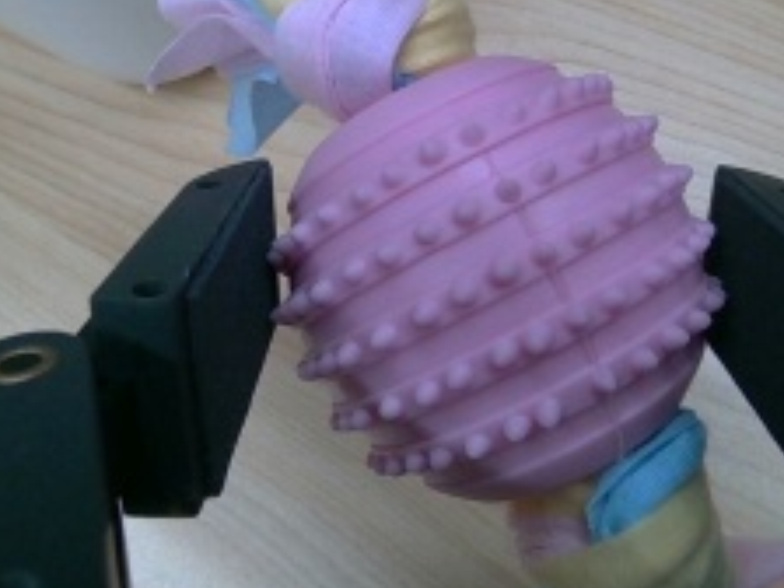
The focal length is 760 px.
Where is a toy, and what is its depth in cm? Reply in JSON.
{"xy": [498, 306], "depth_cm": 8.0}
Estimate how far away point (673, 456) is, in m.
0.085
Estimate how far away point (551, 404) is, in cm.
7.9
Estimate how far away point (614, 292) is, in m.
0.080
